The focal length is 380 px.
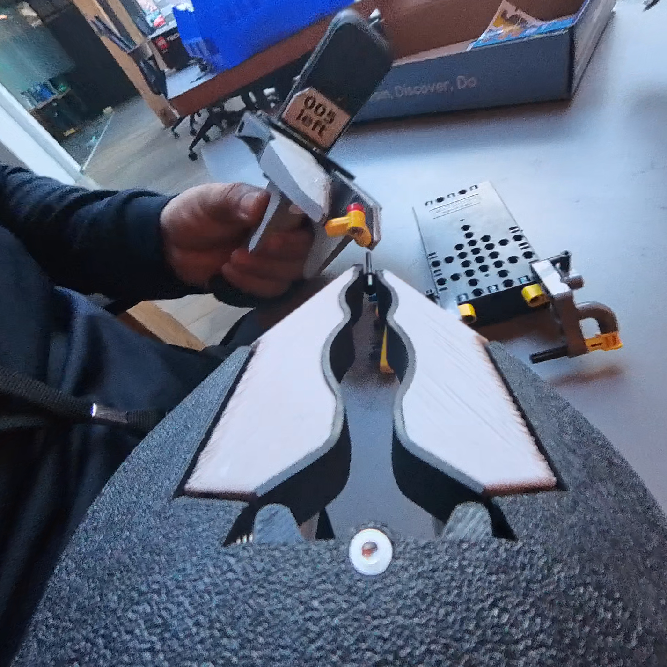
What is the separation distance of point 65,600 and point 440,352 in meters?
0.078

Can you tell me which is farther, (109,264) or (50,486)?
(109,264)

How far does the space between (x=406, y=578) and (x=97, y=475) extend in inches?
7.99

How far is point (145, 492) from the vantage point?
6.8cm

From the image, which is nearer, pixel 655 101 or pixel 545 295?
pixel 545 295

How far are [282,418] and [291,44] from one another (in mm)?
760

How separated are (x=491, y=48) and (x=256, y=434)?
388 mm

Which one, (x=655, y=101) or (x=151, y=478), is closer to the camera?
(x=151, y=478)

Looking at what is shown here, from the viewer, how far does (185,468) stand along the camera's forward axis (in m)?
0.071

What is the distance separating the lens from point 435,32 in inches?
20.70

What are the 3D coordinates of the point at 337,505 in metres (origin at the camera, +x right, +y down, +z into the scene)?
(0.003, 0.080, 0.183)

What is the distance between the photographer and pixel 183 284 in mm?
303

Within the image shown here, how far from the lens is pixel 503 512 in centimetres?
6.0

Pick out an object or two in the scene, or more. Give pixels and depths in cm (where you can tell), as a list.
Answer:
- thin black pin (367,269)
- grey worktop (653,201): 20.6 cm

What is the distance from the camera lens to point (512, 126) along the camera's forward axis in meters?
0.320

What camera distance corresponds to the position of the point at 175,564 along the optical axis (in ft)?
0.191

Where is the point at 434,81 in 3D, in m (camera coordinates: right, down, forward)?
(0.104, -0.257, 0.359)

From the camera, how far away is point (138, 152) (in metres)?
4.299
